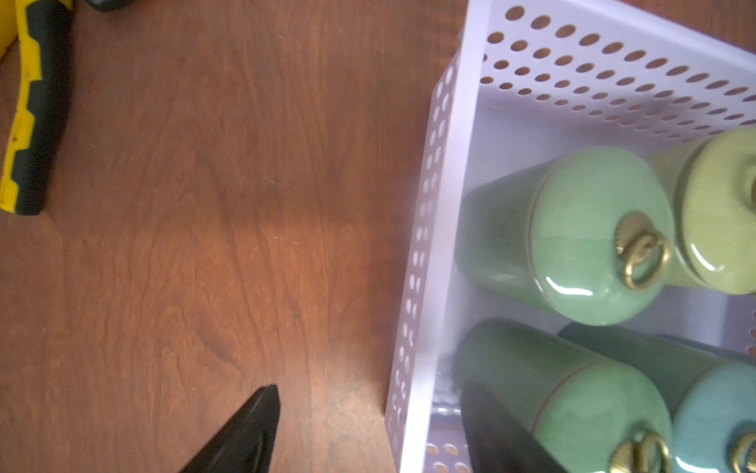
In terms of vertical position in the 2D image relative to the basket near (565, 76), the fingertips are further down.
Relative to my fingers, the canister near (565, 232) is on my right.
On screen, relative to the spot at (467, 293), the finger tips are lower.
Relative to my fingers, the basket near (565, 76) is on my right.
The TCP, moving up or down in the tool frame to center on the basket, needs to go 9.9 cm up.
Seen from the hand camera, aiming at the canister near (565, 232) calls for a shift up.
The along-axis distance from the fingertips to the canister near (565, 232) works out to 4.4 cm.
